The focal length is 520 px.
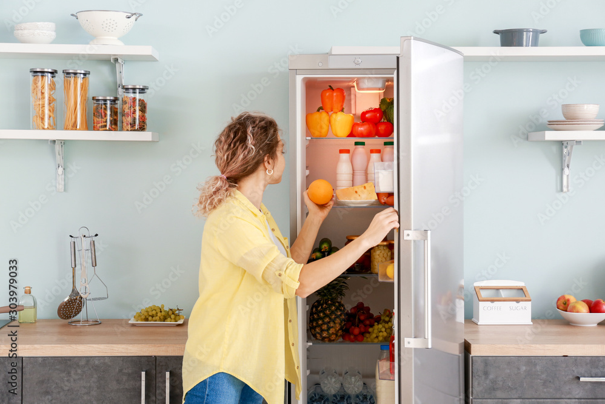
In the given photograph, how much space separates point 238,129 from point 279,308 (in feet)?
1.99

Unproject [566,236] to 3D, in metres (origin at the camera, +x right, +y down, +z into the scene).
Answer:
(1.27, 0.16, 2.49)

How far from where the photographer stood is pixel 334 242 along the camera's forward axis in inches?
93.6

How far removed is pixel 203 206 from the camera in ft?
5.53

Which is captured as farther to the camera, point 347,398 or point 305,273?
point 347,398

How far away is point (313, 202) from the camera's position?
205 cm

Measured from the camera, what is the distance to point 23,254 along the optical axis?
2.48 meters

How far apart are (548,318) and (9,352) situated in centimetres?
236

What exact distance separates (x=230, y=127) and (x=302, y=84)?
0.46 meters

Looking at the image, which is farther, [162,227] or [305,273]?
[162,227]

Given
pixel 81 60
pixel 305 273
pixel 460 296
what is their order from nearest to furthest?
1. pixel 305 273
2. pixel 460 296
3. pixel 81 60

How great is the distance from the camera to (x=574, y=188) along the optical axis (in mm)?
2478

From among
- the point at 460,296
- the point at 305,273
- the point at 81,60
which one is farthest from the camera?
the point at 81,60

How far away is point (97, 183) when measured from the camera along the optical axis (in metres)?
2.47

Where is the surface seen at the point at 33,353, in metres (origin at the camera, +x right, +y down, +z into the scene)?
(-1.04, 0.58, 2.00)

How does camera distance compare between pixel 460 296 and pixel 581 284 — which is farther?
pixel 581 284

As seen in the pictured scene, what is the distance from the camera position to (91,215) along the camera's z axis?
2471 millimetres

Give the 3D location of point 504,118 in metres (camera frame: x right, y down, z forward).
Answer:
(0.96, -0.40, 2.47)

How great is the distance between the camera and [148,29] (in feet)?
7.98

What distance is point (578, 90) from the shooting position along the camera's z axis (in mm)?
2465

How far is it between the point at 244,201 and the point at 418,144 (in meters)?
0.59

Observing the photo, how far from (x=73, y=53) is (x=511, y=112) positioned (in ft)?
6.57

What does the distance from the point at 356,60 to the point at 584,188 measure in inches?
52.9
